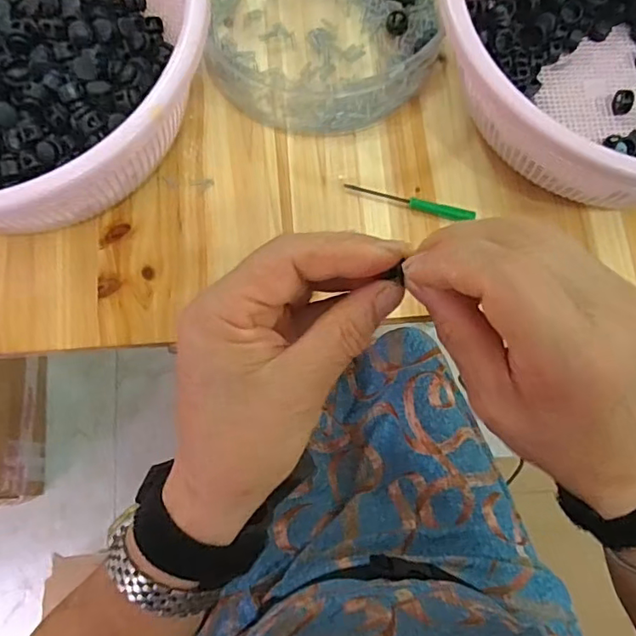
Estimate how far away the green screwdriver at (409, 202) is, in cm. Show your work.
Opposite edges: (343, 187), (475, 219)
True size parallel to the image plane ≈ 10.1 cm
Size in pixels = √((475 - 343)² + (219 - 187)²) = 136 px
Focal length ≈ 550 px
Depth = focal length · true size / size in pixels = 550 · 10.1 / 136 = 40.8 cm
